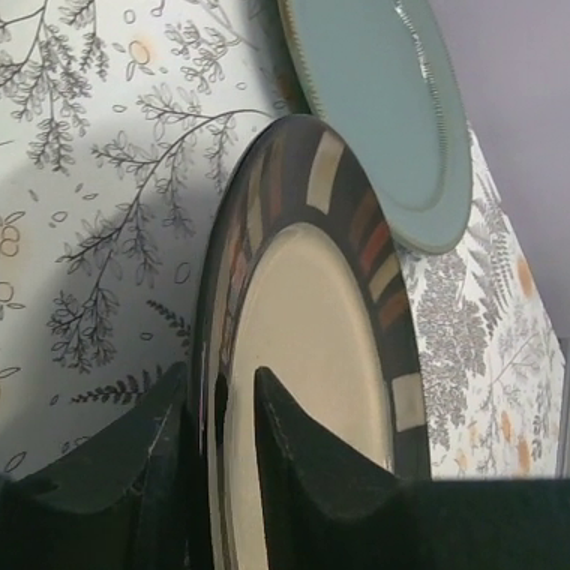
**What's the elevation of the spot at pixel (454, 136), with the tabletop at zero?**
1.7 cm

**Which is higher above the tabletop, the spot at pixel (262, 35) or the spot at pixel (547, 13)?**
the spot at pixel (547, 13)

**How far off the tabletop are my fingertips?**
4.4 cm

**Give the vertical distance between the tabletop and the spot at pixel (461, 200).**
1.9 cm

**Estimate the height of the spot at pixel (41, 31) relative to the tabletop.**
0.0 cm

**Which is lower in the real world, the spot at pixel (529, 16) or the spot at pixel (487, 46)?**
the spot at pixel (487, 46)

